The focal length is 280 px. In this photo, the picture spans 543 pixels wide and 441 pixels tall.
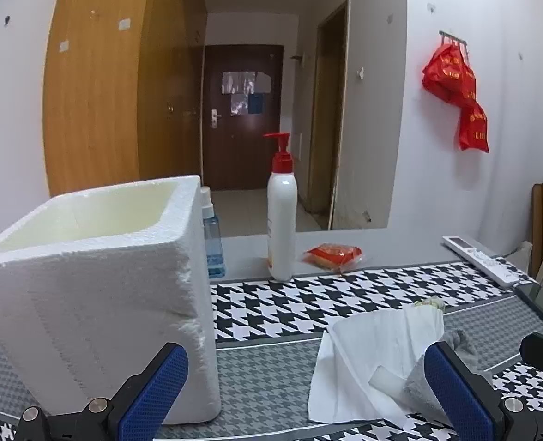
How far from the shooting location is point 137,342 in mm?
146

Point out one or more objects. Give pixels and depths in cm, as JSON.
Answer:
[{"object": "white foam box", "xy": [91, 291], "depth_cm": 12.9}, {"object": "sock", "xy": [419, 385], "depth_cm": 18.3}, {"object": "towel", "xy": [368, 365], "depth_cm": 22.2}]

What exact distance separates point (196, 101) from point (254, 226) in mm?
1733

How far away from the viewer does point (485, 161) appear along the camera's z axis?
1363 millimetres

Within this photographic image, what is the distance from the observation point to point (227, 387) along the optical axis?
0.222 meters

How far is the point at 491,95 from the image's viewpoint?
3.994 feet

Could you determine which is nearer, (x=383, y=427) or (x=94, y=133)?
(x=383, y=427)

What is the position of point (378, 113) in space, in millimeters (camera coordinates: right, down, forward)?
(587, -633, 1470)

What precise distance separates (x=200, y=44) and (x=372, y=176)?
9.059 feet

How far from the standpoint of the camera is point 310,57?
276.5 centimetres

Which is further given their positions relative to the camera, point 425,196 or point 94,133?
point 425,196

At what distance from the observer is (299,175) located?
331.9cm

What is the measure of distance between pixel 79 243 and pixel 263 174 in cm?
386.3

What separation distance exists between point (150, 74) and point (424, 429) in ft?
5.617

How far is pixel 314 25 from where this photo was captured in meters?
2.579

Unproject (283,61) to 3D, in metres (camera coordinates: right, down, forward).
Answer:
(0.102, -2.174, 3.431)

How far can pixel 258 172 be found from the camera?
3.917 meters

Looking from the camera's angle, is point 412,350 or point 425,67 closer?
point 412,350
